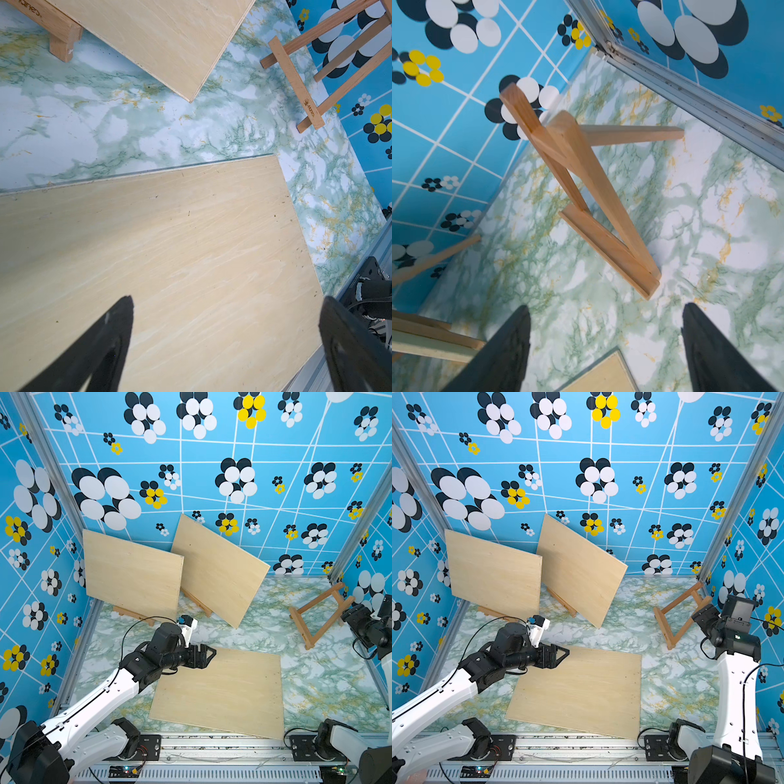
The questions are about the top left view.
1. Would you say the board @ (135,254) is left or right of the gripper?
Confirmed: left.
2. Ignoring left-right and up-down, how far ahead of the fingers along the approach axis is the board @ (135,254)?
Estimated 0.120 m.
